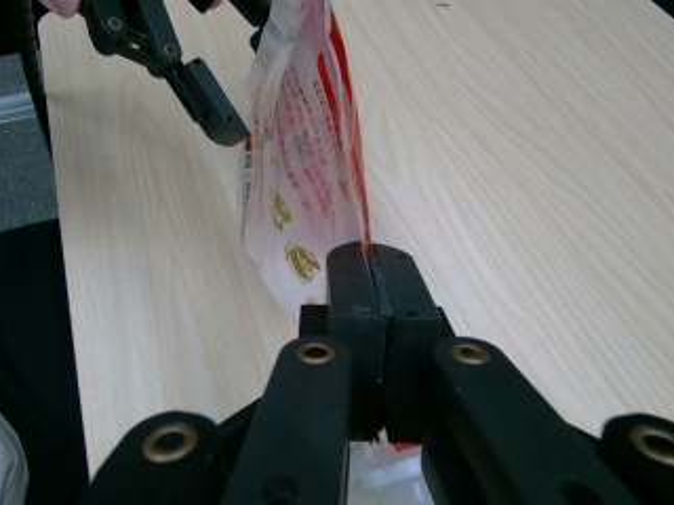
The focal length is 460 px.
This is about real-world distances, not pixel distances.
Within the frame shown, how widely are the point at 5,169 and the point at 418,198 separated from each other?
1127mm

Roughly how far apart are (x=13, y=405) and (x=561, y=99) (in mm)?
498

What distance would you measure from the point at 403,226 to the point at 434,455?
0.255 m

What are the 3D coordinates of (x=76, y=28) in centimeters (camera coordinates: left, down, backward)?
(23.9, -20.6, -41.1)

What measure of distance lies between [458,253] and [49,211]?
101.9cm

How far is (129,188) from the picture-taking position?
1.069 ft

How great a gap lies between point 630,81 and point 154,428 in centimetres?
49.1

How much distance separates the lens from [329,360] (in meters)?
0.071

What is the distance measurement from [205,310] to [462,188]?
0.203m

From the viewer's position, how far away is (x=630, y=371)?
0.919ft

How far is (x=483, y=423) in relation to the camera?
58mm

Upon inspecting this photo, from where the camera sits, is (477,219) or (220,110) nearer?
(220,110)

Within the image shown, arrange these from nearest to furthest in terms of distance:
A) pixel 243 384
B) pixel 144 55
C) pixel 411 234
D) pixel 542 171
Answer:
1. pixel 144 55
2. pixel 243 384
3. pixel 411 234
4. pixel 542 171

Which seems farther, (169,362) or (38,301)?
(38,301)

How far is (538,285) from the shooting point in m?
0.306

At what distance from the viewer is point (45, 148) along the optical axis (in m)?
1.097

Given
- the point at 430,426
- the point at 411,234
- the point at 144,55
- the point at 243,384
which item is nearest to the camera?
the point at 430,426

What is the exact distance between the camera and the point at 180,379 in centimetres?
26.1

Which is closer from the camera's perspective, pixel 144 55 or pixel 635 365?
pixel 144 55

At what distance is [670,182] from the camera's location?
1.176ft

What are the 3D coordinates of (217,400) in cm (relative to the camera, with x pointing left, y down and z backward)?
(6.7, 8.4, -25.7)

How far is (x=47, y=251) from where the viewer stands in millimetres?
389

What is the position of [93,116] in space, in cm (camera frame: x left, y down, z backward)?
(19.4, -10.8, -35.8)
